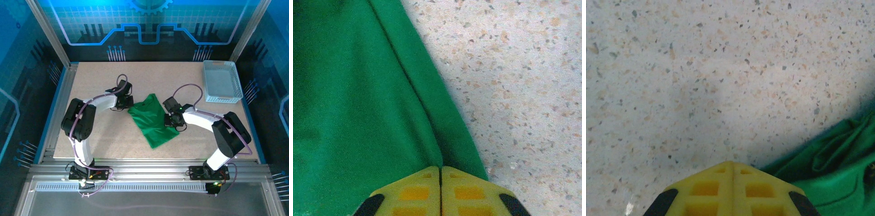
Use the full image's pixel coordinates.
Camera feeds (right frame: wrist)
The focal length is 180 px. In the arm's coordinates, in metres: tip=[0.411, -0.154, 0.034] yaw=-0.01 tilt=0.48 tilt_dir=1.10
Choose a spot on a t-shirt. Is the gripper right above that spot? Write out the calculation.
T-shirt: pixel (841, 178)
Going straight down, the gripper lands at: (725, 159)
Offset right in the image ≈ 0.068 m
Offset up in the image ≈ -0.009 m
Image right, in the arm's axes = (cos(yaw), sin(yaw)) = (cos(-0.01), sin(-0.01)) = (1.000, -0.010)
Image up, in the arm's axes = (-sin(yaw), cos(yaw)) = (0.010, 1.000)
Move = offset right × image right + offset up × image up = 0.068 × (1.000, -0.010) + (-0.009) × (0.010, 1.000) = (0.068, -0.010) m
Target = tip + move = (0.411, -0.154) + (0.068, -0.010) = (0.479, -0.164) m
Distance to move = √(0.068² + (-0.010)²) = 0.069 m
Lined up (within 0.02 m)? 0.069 ≥ 0.02, so no
